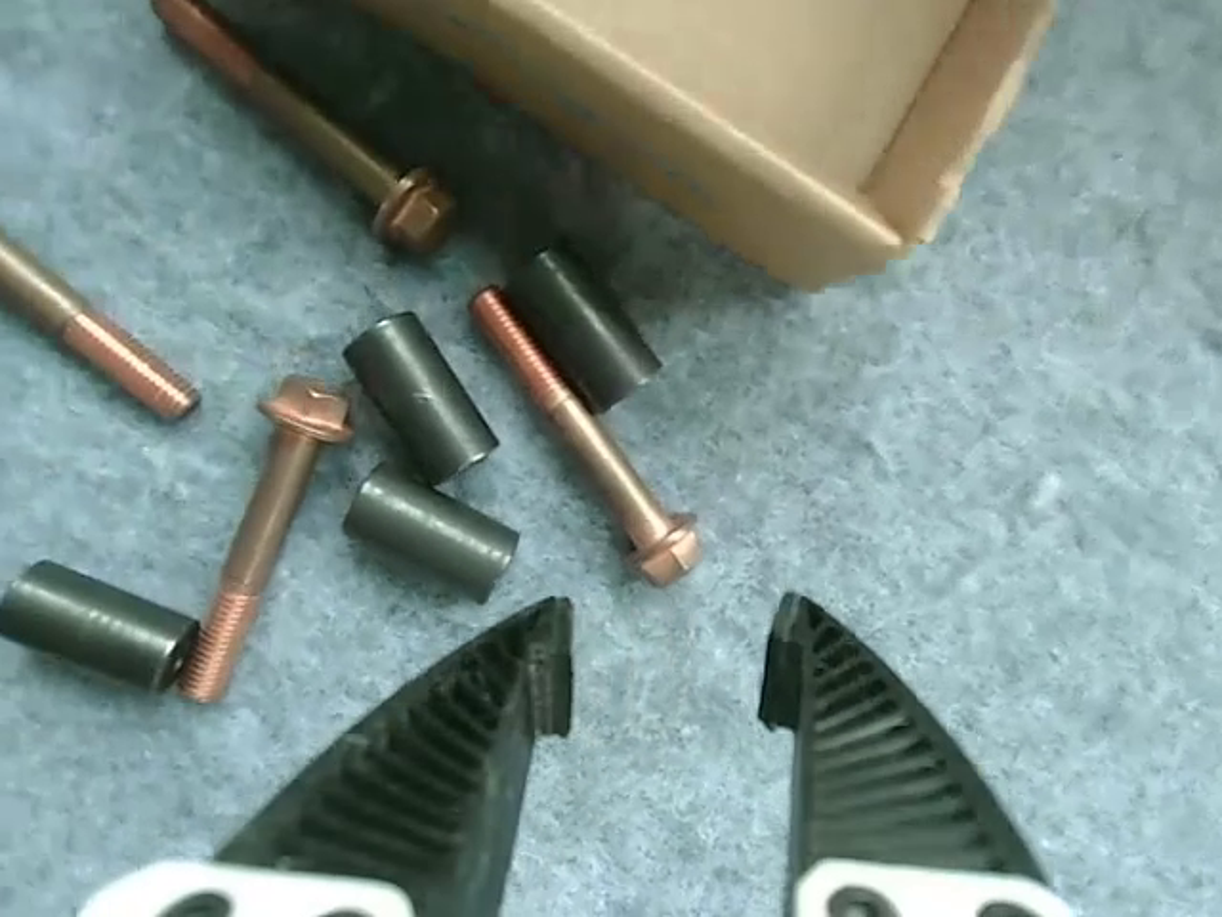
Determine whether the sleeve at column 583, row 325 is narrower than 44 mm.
Yes.
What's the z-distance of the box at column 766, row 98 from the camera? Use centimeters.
19.4 cm.
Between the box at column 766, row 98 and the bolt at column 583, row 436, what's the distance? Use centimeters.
8.7 cm.
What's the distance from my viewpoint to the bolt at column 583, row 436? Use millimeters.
187 mm.
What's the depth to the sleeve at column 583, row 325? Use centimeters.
18.0 cm.
